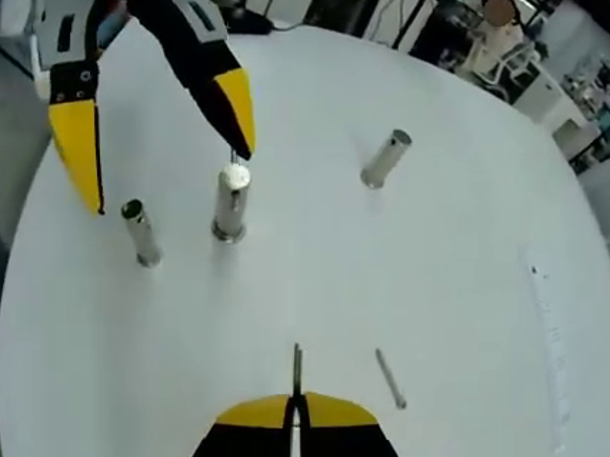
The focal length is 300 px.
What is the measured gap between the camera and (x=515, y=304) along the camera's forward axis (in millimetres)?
283

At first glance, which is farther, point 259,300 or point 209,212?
point 209,212

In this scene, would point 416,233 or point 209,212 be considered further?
point 416,233

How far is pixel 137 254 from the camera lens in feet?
0.641

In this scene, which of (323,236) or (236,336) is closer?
(236,336)

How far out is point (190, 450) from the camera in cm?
14.1

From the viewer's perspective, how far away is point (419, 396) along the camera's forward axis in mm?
201

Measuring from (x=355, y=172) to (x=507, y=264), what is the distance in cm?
22.3

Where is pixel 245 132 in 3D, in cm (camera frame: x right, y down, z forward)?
(-3.0, -5.0, 14.7)

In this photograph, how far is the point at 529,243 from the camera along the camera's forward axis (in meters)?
0.352

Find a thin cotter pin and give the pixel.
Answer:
(296, 369)

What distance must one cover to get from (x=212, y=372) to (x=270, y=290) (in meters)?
0.072

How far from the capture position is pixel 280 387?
7.07 inches

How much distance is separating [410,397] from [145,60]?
473mm

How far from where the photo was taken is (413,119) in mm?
393

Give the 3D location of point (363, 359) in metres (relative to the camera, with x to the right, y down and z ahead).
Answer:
(0.044, 0.096, 0.205)

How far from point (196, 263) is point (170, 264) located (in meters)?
0.019

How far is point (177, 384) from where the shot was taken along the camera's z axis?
161mm
